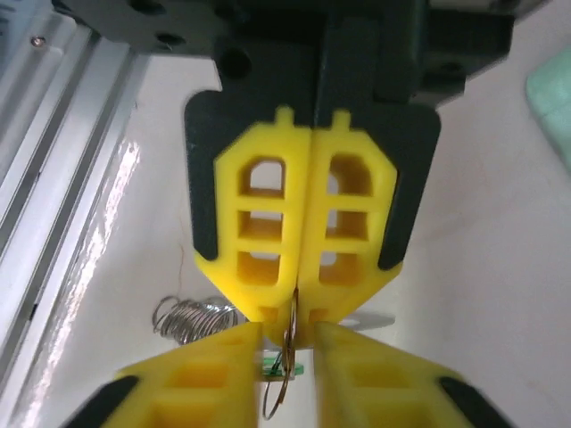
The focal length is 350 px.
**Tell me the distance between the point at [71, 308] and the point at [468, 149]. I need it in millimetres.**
340

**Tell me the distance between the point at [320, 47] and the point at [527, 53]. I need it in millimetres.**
416

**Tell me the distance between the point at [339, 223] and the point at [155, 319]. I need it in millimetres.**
182

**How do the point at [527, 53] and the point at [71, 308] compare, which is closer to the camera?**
point at [71, 308]

